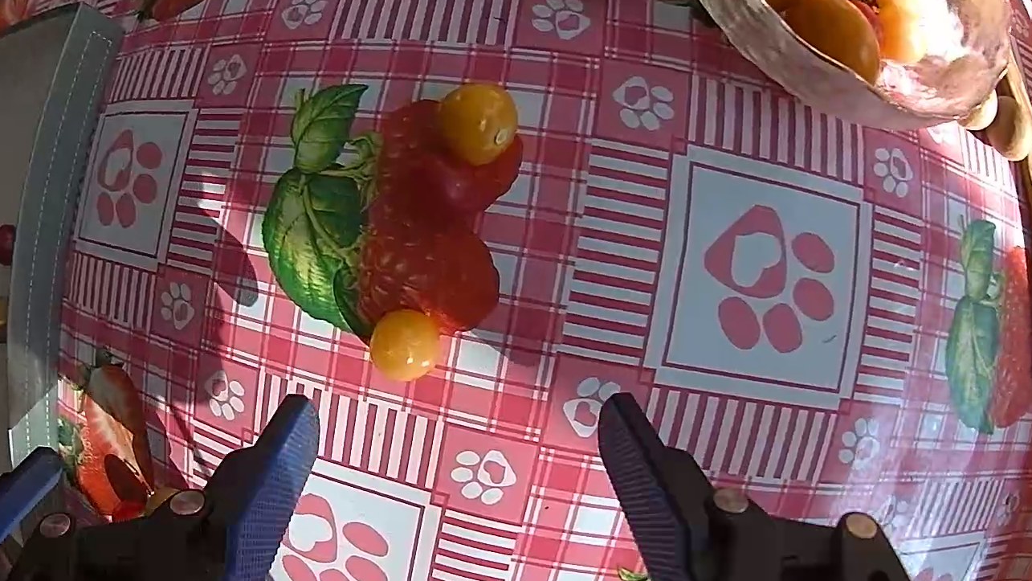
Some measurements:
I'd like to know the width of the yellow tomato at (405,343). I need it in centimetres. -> 2.1 cm.
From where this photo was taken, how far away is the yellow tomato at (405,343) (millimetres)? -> 139 mm.
